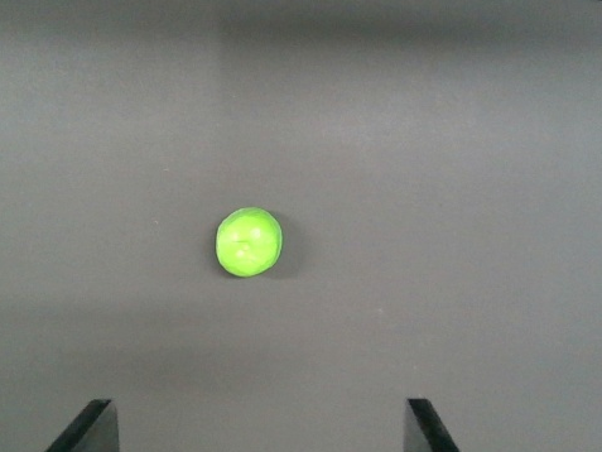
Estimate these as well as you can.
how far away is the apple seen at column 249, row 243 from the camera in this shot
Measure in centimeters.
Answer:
51.7 centimeters.
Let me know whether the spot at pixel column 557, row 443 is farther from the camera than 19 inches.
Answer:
Yep.
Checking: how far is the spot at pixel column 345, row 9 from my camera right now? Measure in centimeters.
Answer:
56.4 centimeters.
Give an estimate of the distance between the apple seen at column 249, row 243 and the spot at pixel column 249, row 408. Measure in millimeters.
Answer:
235 millimeters.
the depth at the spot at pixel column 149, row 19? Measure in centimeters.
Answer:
55.7 centimeters.
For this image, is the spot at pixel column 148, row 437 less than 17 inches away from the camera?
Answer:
Nope.
